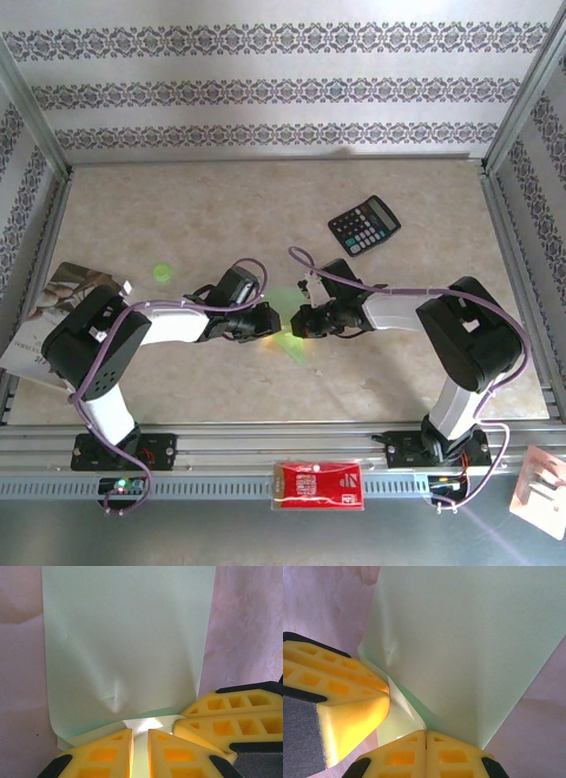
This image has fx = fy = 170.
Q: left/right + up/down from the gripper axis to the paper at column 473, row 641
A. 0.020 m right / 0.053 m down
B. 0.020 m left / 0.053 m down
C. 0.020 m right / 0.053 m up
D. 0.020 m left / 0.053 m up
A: C
